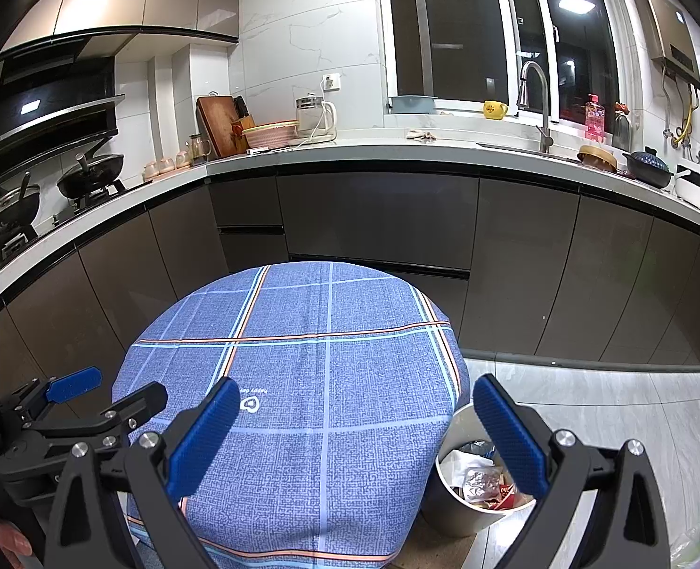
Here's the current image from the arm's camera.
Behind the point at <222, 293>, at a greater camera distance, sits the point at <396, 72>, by 24.9 inches.
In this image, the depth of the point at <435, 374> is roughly 13.5 inches.
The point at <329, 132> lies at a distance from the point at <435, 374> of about 48.9 inches.
